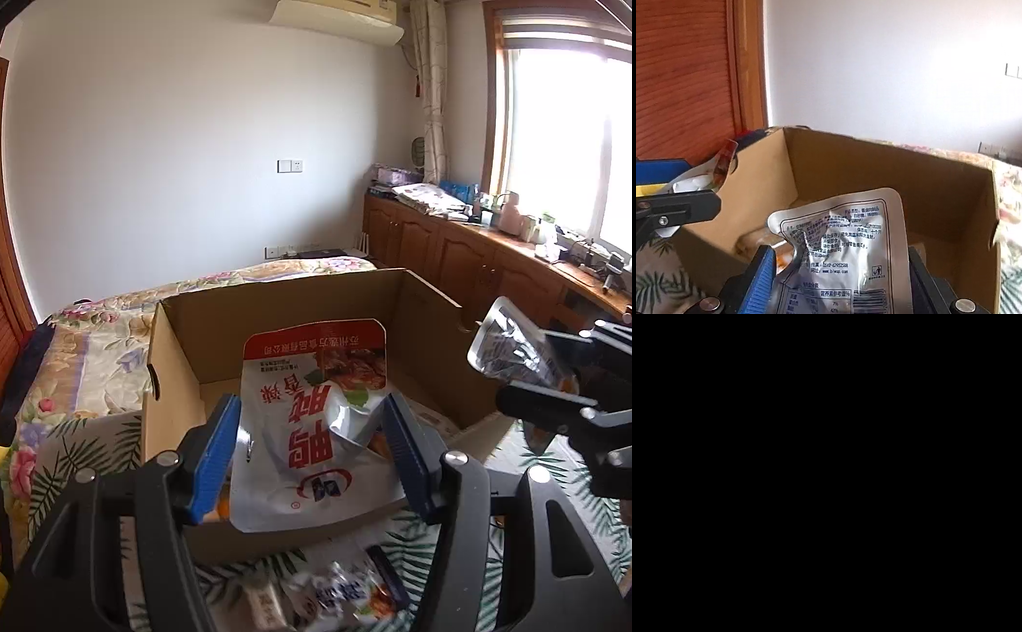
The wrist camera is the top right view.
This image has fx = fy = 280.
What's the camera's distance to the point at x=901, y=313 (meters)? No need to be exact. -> Around 0.08 m
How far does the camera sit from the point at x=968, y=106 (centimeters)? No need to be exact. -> Around 170 cm
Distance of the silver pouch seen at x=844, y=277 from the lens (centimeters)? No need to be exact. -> Around 10 cm
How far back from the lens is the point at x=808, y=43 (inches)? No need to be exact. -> Around 78 in
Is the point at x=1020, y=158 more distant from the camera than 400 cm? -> No
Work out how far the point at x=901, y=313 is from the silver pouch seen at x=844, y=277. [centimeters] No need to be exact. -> Around 3 cm
